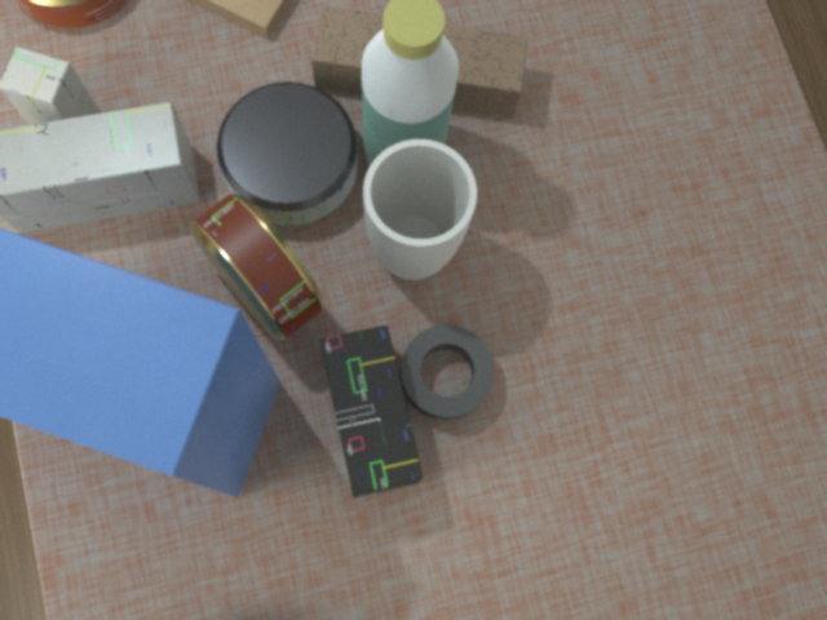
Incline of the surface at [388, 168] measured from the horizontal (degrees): 89
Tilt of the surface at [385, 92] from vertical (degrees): 23
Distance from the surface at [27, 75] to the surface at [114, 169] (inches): 3
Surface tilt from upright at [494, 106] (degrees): 0
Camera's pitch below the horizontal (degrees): 76
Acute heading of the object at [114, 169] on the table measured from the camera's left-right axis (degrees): 12
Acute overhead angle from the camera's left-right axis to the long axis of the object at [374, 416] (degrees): 77
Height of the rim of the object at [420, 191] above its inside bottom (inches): 4
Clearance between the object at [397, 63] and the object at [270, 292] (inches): 3
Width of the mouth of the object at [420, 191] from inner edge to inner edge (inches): 2
